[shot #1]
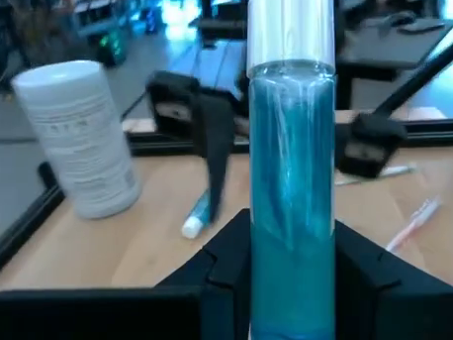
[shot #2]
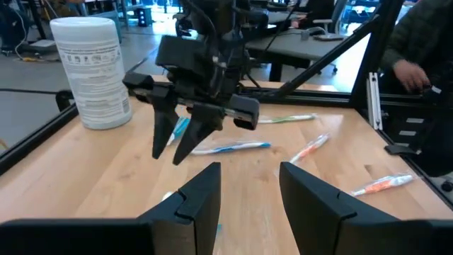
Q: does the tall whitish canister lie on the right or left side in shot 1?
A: left
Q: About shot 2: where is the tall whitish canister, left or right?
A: left
